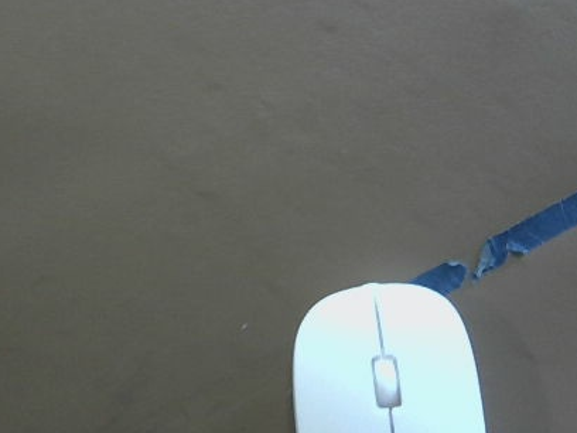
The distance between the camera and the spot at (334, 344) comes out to 202 mm.
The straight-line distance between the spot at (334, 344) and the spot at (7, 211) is 115 mm.
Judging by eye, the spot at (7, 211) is 216 mm from the camera.
